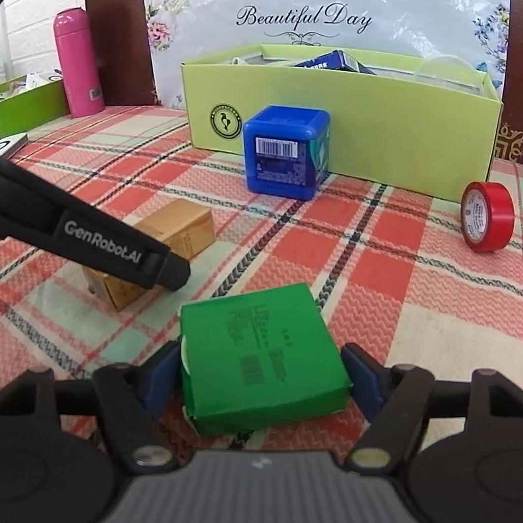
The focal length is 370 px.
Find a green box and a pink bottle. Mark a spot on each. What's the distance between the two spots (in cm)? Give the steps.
Green box: pixel (259, 354), depth ≈ 12.7 cm
Pink bottle: pixel (76, 64), depth ≈ 50.7 cm
Offset in the image plane ≈ 47.0 cm
Depth offset = 50.7 - 12.7 = 38.0 cm
Straight-line distance = sqrt(offset in the image plane^2 + depth offset^2) = sqrt(47.0^2 + 38.0^2) = 60.4 cm
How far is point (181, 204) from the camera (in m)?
0.234
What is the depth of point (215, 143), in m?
0.351
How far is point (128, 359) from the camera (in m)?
0.167
